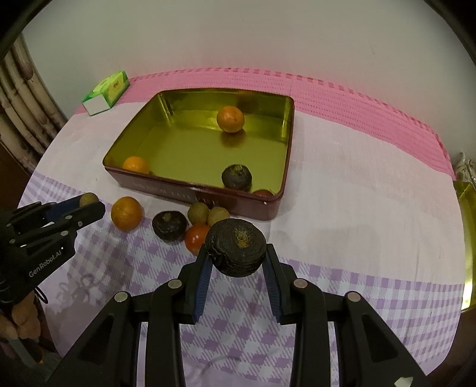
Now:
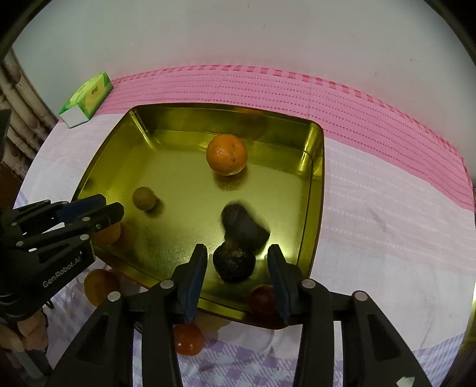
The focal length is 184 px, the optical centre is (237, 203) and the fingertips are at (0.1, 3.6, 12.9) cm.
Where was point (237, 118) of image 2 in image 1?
[236, 100]
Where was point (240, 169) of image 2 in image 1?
[239, 128]
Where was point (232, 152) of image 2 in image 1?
[234, 115]
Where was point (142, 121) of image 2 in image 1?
[165, 103]
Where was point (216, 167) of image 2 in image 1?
[223, 125]
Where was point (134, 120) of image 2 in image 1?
[160, 101]
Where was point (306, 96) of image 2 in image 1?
[288, 87]
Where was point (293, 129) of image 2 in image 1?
[275, 104]
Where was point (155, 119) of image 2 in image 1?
[175, 102]
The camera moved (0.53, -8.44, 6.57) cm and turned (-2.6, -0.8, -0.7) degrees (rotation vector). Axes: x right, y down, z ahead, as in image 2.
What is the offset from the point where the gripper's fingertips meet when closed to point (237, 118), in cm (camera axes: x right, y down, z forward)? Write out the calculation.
Match in image 1: (236, 100)
Lens distortion: too large to triangulate
Depth ≈ 17.9 cm
Right of the camera ≈ 0.0 cm
Down from the camera ≈ -9.0 cm
From the fingertips = (right, down, depth) − fingertips = (0.0, -9.0, 17.9) − (0.1, 3.6, 12.9) = (-0.1, -12.6, 5.0) cm
Would the fingertips close on that exact spot? no
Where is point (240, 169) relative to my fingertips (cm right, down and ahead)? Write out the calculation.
Match in image 1: (239, 128)
Lens distortion: too large to triangulate
Depth ≈ 17.6 cm
Right of the camera = (x − centre x) × depth / focal length = (240 − 237) × 17.6 / 184 = 0.3 cm
Down from the camera = (y − centre y) × depth / focal length = (169 − 203) × 17.6 / 184 = -3.3 cm
From the fingertips = (right, down, depth) − fingertips = (0.3, -3.3, 17.6) − (0.1, 3.6, 12.9) = (0.2, -6.9, 4.7) cm
Would the fingertips close on that exact spot? no
